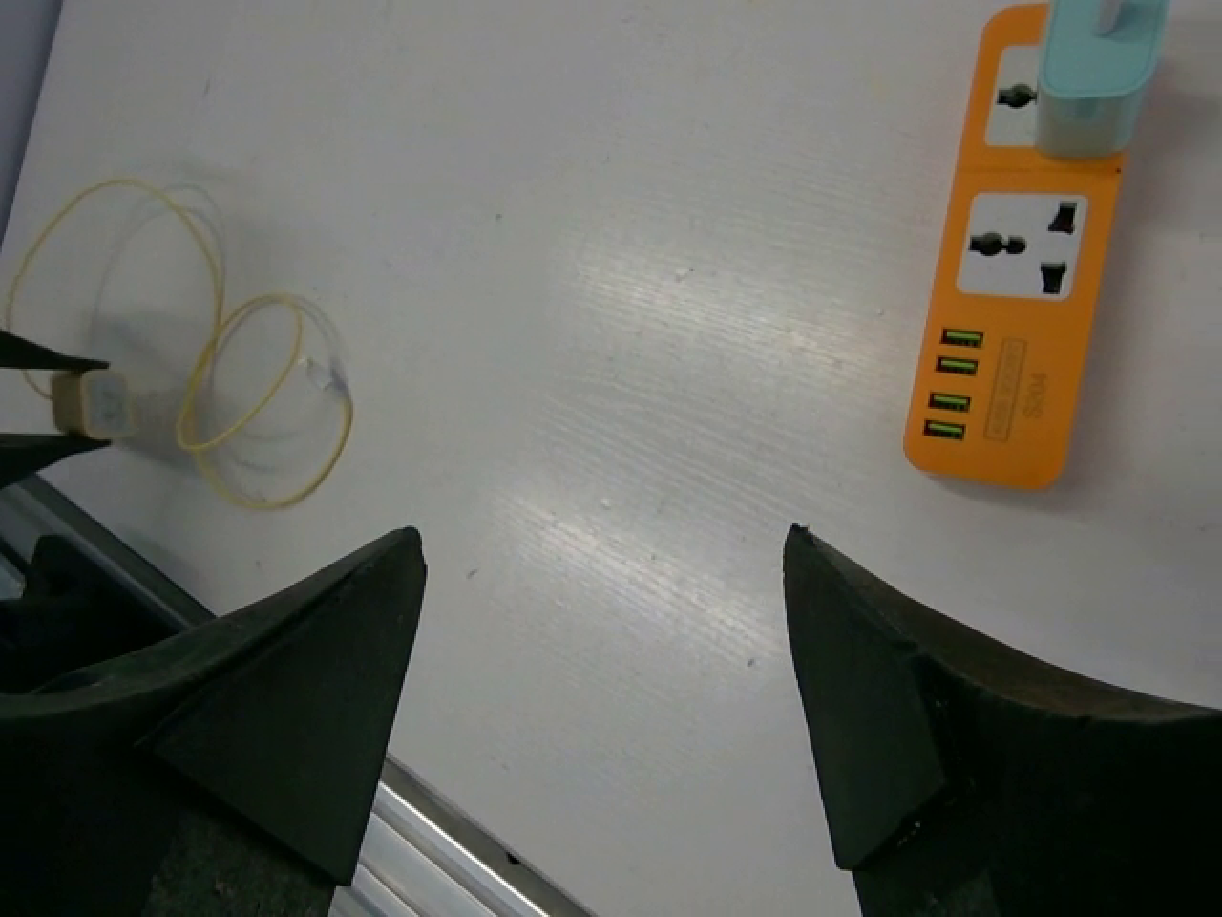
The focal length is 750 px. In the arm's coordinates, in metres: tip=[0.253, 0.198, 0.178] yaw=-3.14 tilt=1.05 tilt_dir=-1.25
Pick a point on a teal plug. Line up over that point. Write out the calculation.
Teal plug: at (1100, 42)
Spot straight below the gripper: (822, 535)
Gap right in the picture ≈ 0.097 m
Gap up in the picture ≈ 0.133 m
Picture right, in the arm's axes = (cos(yaw), sin(yaw)) = (cos(-3.14), sin(-3.14)) = (-1.000, -0.002)
Picture up, in the arm's axes = (-sin(yaw), cos(yaw)) = (0.002, -1.000)
Move = gap right × picture right + gap up × picture up = 0.097 × (-1.000, -0.002) + 0.133 × (0.002, -1.000) = (-0.097, -0.133) m
Target = tip + move = (0.253, 0.198) + (-0.097, -0.133) = (0.156, 0.065) m
Distance to move = √((-0.097)² + (-0.133)²) = 0.165 m
Lined up before moving (within 0.02 m)? 0.165 ≥ 0.02, so no
